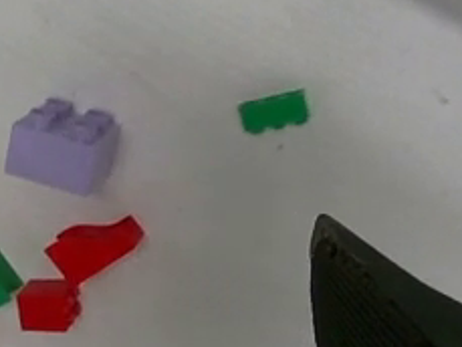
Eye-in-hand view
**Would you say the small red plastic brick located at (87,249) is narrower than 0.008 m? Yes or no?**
No.

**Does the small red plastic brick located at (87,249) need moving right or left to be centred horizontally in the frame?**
right

